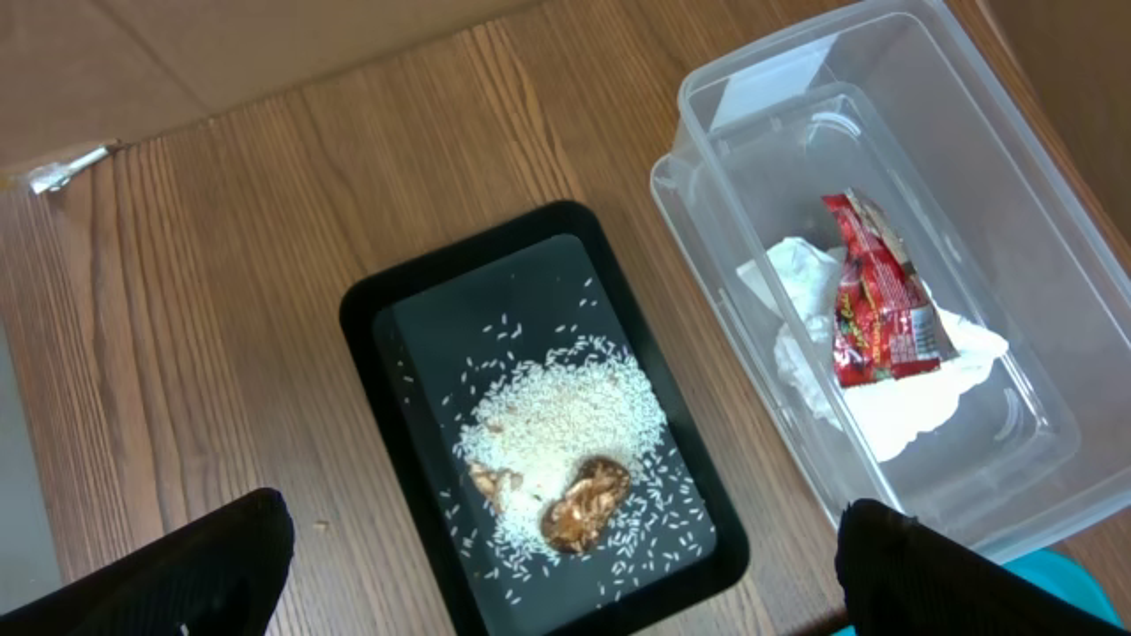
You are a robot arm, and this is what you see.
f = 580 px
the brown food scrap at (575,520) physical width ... 3.4 centimetres
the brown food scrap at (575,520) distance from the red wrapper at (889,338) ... 23.3 centimetres
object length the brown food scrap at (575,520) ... 6.9 centimetres
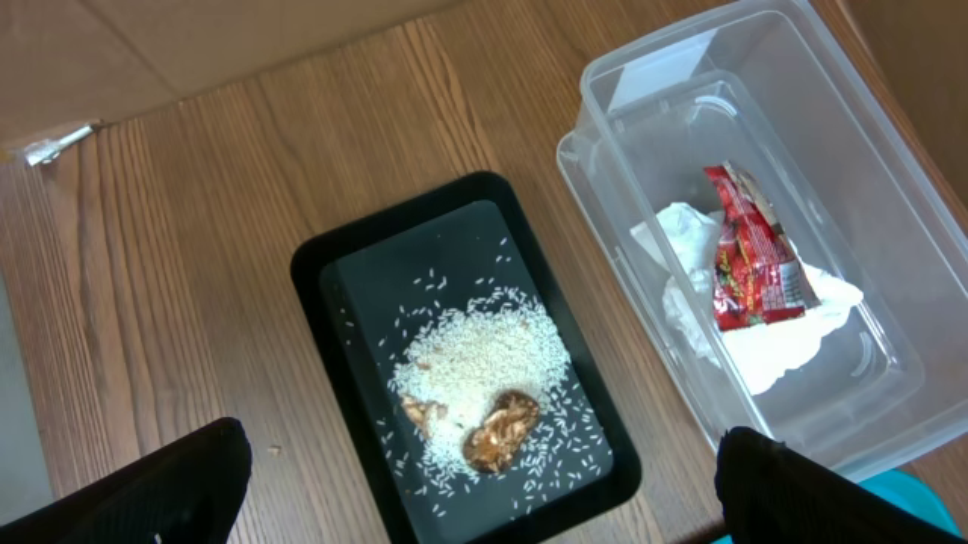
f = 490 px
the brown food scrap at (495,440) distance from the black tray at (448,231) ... 17.5 centimetres
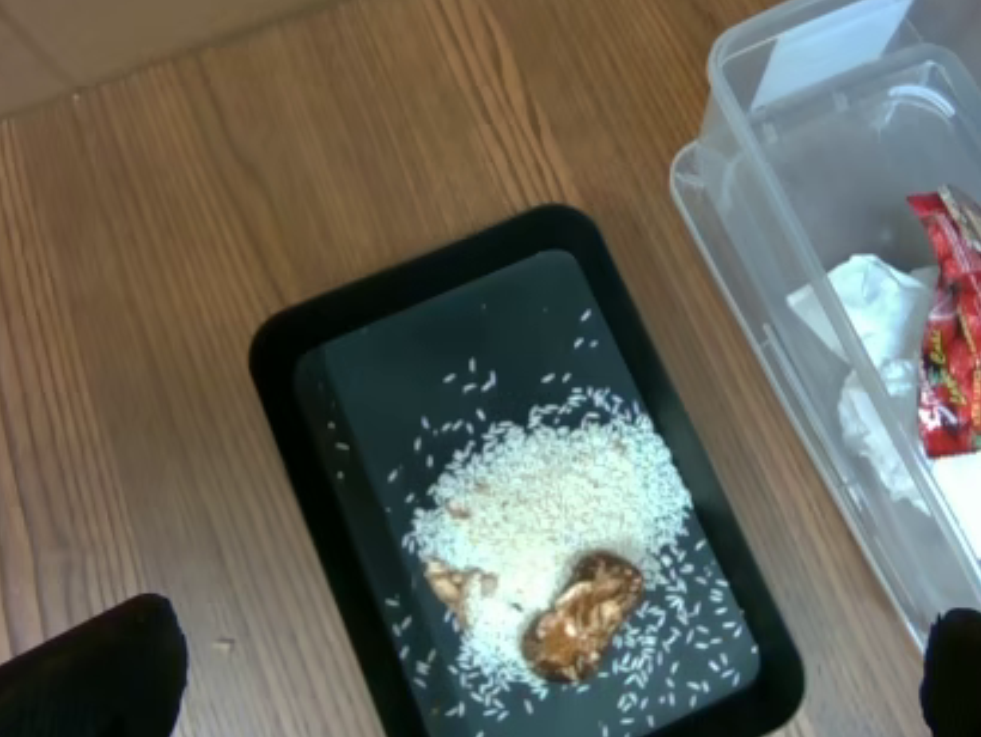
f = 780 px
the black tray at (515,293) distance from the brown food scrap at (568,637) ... 18.0 centimetres
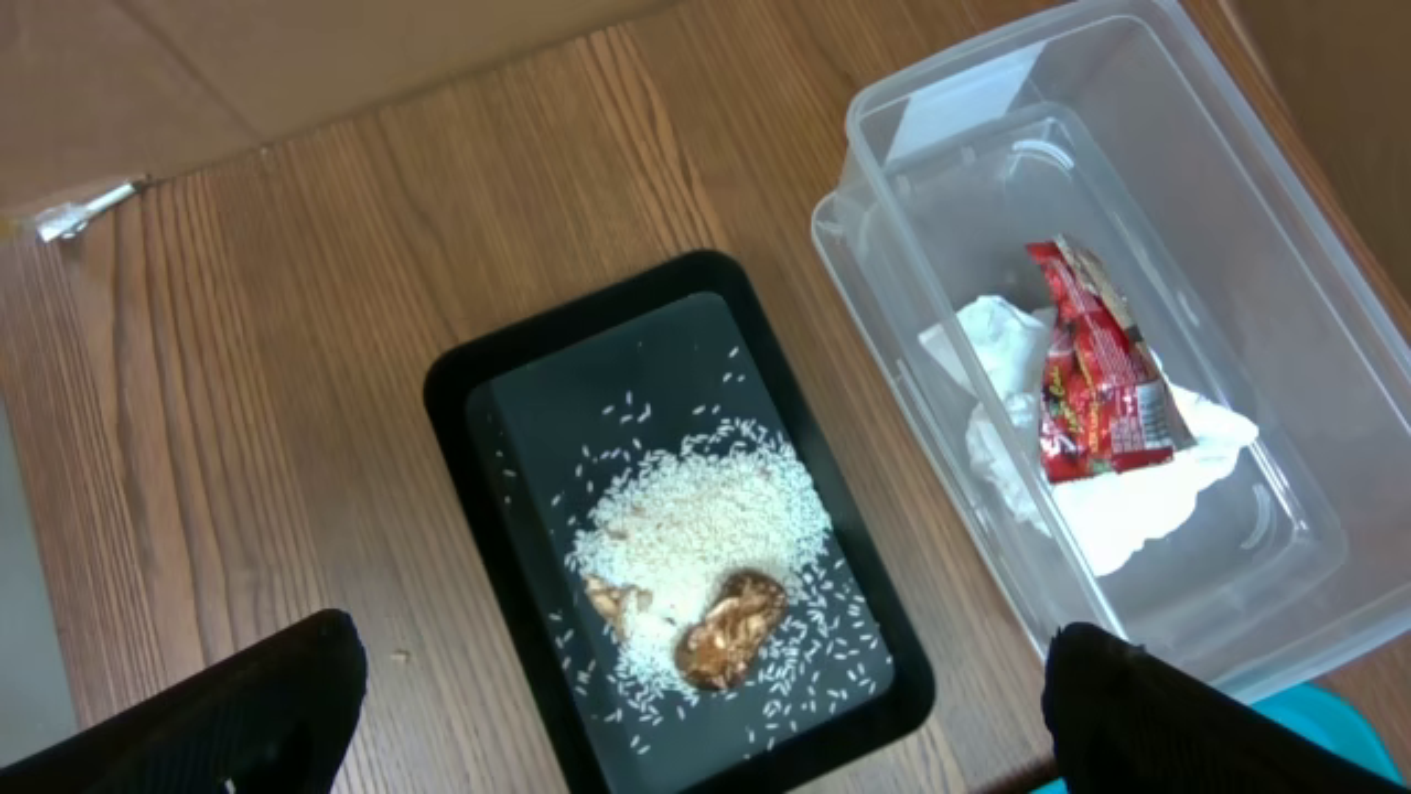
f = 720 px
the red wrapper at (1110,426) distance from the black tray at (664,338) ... 24.2 centimetres
